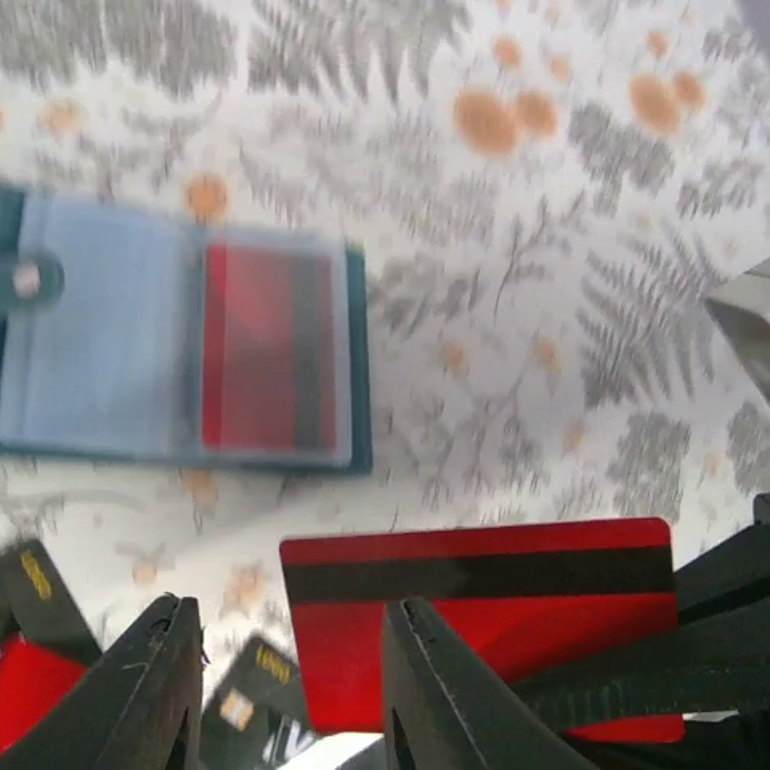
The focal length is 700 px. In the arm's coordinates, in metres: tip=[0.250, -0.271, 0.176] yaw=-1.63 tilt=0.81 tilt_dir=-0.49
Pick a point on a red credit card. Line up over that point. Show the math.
Red credit card: at (551, 592)
Going straight down, the gripper lands at: (105, 605)
Gap right in the picture ~ 0.074 m
Gap up in the picture ~ 0.004 m
Picture right, in the arm's axes = (cos(yaw), sin(yaw)) = (cos(-1.63), sin(-1.63)) = (-0.059, -0.998)
Picture up, in the arm's axes = (-sin(yaw), cos(yaw)) = (0.998, -0.059)
Move = gap right * picture right + gap up * picture up = 0.074 * (-0.059, -0.998) + 0.004 * (0.998, -0.059) = (0.000, -0.074) m
Goal = tip + move = (0.250, -0.271) + (0.000, -0.074) = (0.250, -0.345) m
Length of the move = sqrt(0.000**2 + (-0.074)**2) = 0.074 m
Lined up already (within 0.02 m)? 0.074 >= 0.02, so no
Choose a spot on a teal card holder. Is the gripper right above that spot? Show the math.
Teal card holder: at (16, 281)
Going straight down, the gripper lands at: (105, 605)
Gap right in the picture ~ -0.040 m
Gap up in the picture ~ 0.104 m
Picture right, in the arm's axes = (cos(yaw), sin(yaw)) = (cos(-1.63), sin(-1.63)) = (-0.059, -0.998)
Picture up, in the arm's axes = (-sin(yaw), cos(yaw)) = (0.998, -0.059)
Move = gap right * picture right + gap up * picture up = -0.040 * (-0.059, -0.998) + 0.104 * (0.998, -0.059) = (0.106, 0.034) m
Goal = tip + move = (0.250, -0.271) + (0.106, 0.034) = (0.356, -0.237) m
Length of the move = sqrt(0.106**2 + 0.034**2) = 0.111 m
Lined up (within 0.02 m)? 0.111 >= 0.02, so no
